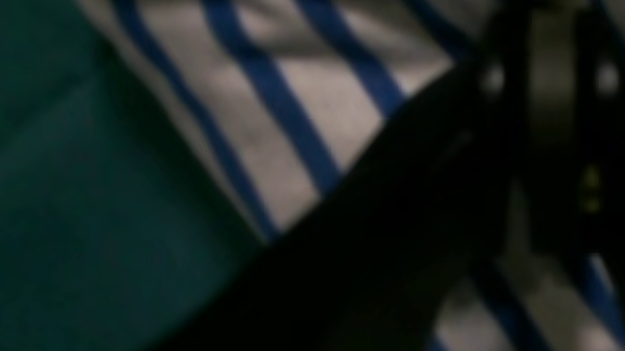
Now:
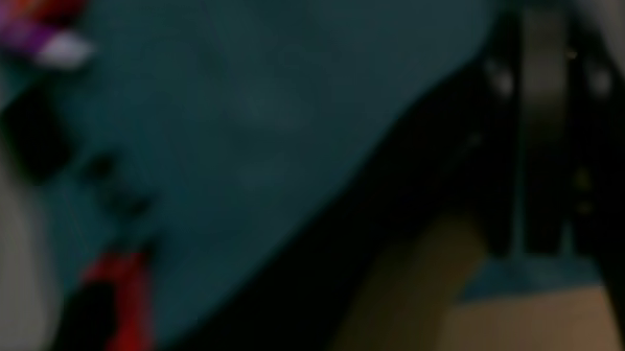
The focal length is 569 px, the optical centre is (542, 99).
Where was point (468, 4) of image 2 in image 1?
[207, 286]
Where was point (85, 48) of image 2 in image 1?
out of view
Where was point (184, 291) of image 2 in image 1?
out of view
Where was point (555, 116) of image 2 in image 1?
on the gripper
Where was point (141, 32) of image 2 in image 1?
out of view
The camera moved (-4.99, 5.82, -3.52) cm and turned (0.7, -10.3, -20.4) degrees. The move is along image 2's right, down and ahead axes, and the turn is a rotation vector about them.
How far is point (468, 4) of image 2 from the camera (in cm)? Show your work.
In image 1: (207, 286)
Lens distortion: small
Corrected for the turn = (207, 286) rotated by (-0.7, 10.3, 20.4) degrees = (290, 176)
Parallax in x = 290 − 468 = -178 px
Pixels from centre = 290 − 542 = -252 px
Depth = (focal length × move right − pixels from centre × move ahead) / parallax = (569 × (-4.99) − (-252) × (-3.52)) / (-178) = (-2839.31 − 887.04) / (-178) = -3726.35 / (-178) = 20.9 cm
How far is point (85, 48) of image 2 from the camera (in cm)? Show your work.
In image 1: out of view, so can't triangulate
Depth by eye ≈ 28.1 cm
